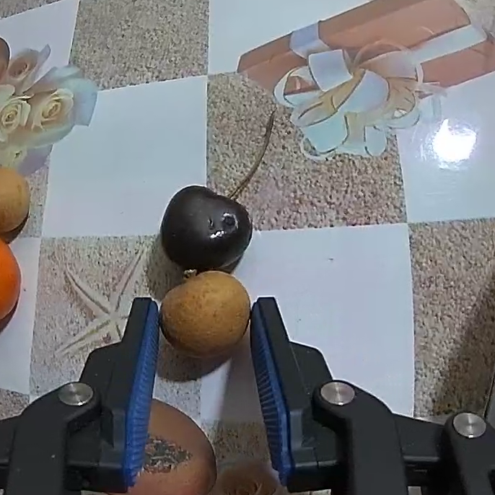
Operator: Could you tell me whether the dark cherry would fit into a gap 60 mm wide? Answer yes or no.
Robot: Yes.
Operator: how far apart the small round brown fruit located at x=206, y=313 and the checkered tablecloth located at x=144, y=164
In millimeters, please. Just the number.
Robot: 67
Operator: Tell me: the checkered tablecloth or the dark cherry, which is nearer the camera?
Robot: dark cherry
